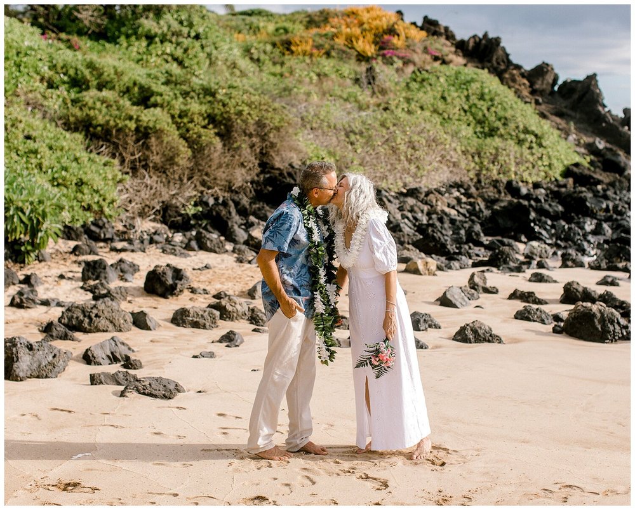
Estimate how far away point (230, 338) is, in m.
7.633
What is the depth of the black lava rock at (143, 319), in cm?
821.9
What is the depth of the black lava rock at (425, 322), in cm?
850.8
